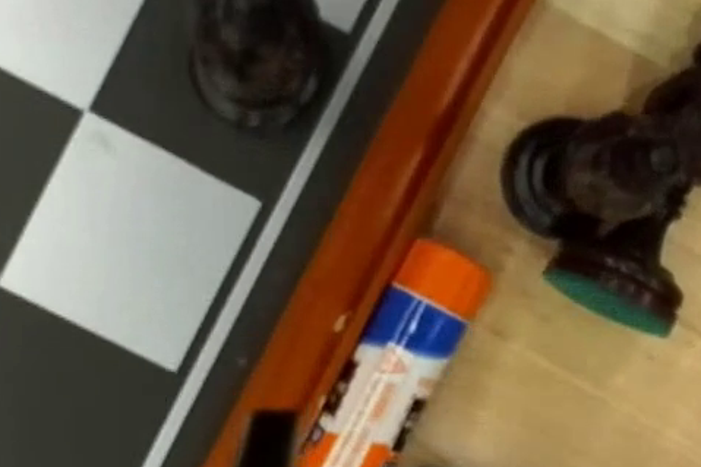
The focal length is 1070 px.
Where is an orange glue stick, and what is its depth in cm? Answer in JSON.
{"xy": [385, 387], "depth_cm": 23.1}
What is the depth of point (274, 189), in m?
0.223
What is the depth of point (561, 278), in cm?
23.5
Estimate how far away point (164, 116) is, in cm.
22.0
